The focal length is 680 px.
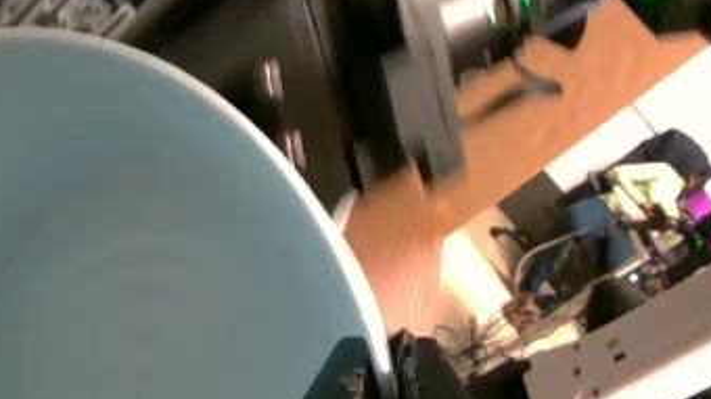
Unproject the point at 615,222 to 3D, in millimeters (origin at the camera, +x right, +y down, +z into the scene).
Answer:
(1102, 95, 2836)

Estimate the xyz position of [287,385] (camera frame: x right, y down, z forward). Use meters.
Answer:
(-0.012, 0.034, 0.129)

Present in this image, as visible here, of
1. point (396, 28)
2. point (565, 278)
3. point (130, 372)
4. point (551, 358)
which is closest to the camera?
point (130, 372)

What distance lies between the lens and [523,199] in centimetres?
344.1

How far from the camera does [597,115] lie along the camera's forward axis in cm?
94.2

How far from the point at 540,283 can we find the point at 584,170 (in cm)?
83.7

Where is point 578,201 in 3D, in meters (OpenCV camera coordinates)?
(1.082, 0.008, 3.258)

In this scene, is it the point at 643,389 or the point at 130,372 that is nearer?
the point at 130,372

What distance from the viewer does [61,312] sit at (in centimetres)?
14.3

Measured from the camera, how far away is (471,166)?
1008 millimetres

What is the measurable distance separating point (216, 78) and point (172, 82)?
7.0cm

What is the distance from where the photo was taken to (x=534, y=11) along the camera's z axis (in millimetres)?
222

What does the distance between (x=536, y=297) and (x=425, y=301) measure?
2.12 m

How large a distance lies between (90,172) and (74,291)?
0.03 metres

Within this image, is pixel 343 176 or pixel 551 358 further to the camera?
pixel 551 358

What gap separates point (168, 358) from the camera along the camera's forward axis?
0.451 feet

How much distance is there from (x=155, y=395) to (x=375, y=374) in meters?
0.07

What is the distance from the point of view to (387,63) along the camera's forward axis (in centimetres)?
17.3

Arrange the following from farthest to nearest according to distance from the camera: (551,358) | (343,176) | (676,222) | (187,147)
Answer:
1. (676,222)
2. (551,358)
3. (343,176)
4. (187,147)

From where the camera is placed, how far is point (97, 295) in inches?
5.53

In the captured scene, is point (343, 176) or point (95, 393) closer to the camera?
point (95, 393)

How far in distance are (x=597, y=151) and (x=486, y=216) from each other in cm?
65.7

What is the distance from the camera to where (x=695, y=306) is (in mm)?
412
